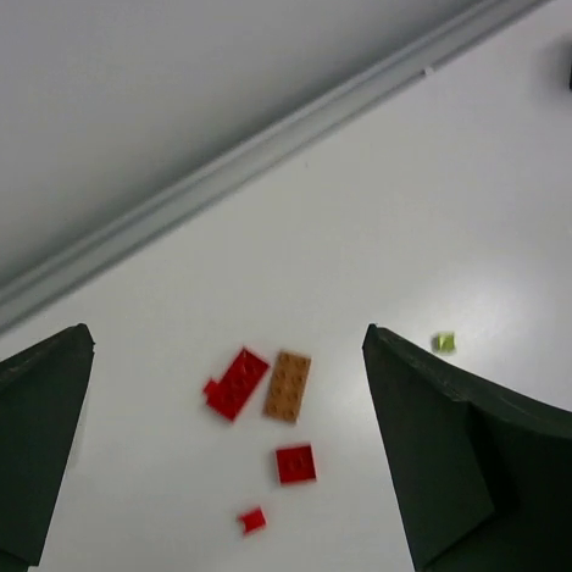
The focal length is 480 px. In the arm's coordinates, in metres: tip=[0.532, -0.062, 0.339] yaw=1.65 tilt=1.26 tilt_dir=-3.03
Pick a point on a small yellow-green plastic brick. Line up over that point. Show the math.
Small yellow-green plastic brick: at (444, 345)
Spot straight below the gripper: (280, 429)
Offset right in the picture ≈ 0.160 m
Offset up in the picture ≈ 0.073 m
Picture right, in the arm's axes = (cos(yaw), sin(yaw)) = (cos(1.65), sin(1.65)) = (-0.079, 0.997)
Picture up, in the arm's axes = (-sin(yaw), cos(yaw)) = (-0.997, -0.079)
Move = offset right × picture right + offset up × picture up = 0.160 × (-0.079, 0.997) + 0.073 × (-0.997, -0.079) = (-0.085, 0.154) m
Goal = tip + move = (0.532, -0.062) + (-0.085, 0.154) = (0.447, 0.092) m
Length of the move = √((-0.085)² + 0.154²) = 0.176 m
Lined up before the move (within 0.02 m)? 0.176 ≥ 0.02, so no
